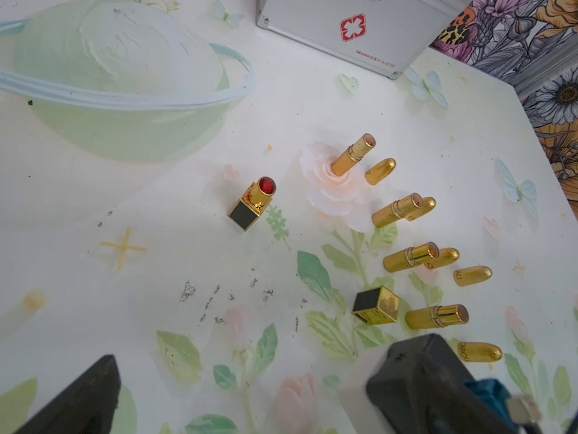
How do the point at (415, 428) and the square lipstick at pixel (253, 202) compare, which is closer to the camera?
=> the point at (415, 428)
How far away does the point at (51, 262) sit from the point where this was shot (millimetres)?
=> 203 mm
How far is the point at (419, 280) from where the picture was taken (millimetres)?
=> 371 mm
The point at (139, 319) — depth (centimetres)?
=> 21.7 cm
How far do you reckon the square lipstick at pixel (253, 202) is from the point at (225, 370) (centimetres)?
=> 12.7 cm
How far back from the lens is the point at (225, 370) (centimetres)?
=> 23.4 cm
